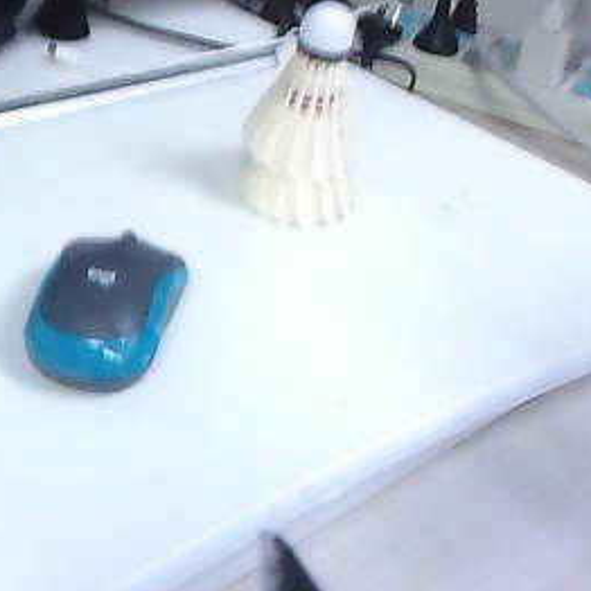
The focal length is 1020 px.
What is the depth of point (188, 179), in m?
0.558
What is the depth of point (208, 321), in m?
0.452
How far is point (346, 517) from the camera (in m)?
0.436
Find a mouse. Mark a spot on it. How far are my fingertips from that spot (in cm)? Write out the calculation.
Where the fingertips would meet: pixel (85, 573), depth ~ 9.5 cm
Mouse: pixel (109, 294), depth ~ 40.6 cm
Forward = object depth - fingertip depth = 40.6 - 9.5 = 31.1 cm
Right of the fingertips ~ -2.1 cm
Down from the fingertips ~ 1.4 cm
Total distance = sqrt(forward**2 + right**2 + down**2) = sqrt(31.1**2 + (-2.1)**2 + 1.4**2) = 31.2 cm
